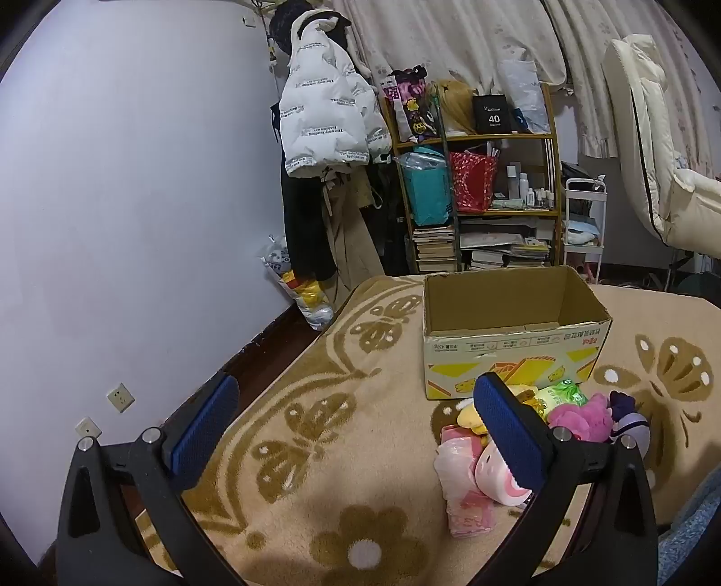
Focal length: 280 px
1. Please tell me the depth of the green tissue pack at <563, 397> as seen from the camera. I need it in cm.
25.2 cm.
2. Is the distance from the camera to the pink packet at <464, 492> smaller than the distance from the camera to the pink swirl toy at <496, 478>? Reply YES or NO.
NO.
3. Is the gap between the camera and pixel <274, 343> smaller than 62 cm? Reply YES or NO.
NO.
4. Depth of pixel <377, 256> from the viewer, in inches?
48.6 in.
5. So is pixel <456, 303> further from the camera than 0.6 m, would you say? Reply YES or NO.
NO.
